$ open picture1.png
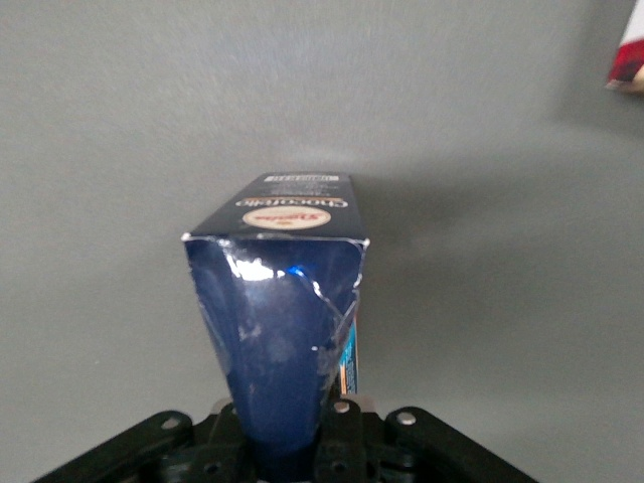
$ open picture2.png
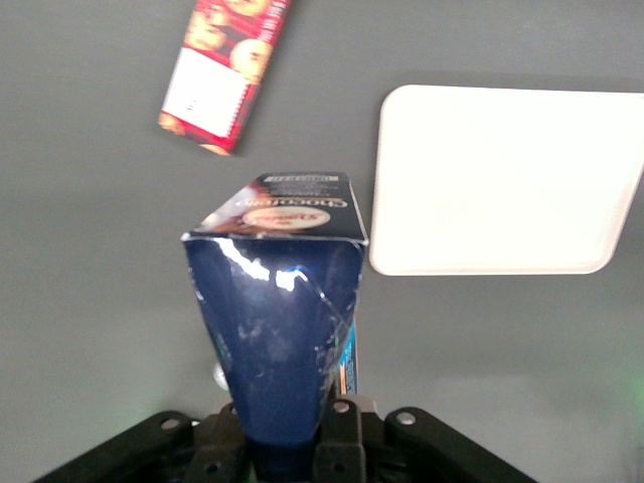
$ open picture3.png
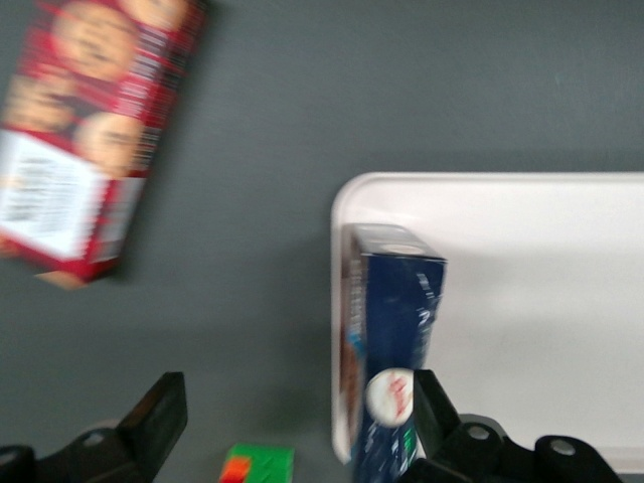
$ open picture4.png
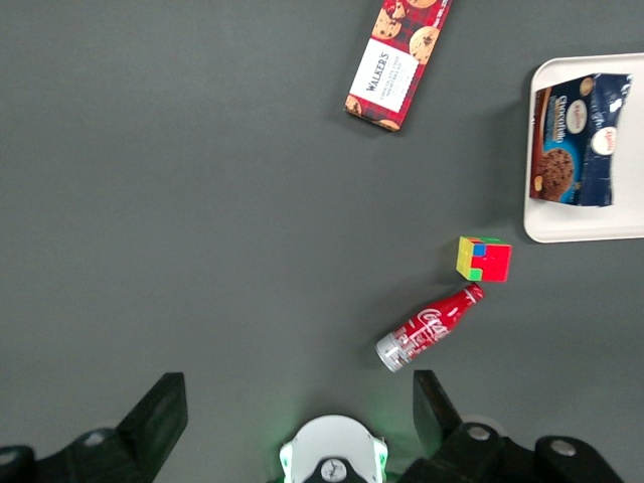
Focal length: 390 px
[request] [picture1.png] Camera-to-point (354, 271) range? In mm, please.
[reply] 86
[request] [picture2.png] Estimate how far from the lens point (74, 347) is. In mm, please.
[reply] 523
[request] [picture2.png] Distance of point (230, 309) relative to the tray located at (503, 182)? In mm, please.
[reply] 460
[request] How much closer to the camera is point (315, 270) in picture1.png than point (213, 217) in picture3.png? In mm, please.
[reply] 209
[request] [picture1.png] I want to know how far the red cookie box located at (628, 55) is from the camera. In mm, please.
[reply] 191
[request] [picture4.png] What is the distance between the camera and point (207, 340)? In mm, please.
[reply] 640
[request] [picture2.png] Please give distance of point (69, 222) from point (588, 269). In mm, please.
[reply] 663
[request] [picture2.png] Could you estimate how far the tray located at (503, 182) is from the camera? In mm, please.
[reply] 468
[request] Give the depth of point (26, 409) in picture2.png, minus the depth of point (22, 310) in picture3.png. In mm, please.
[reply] 244
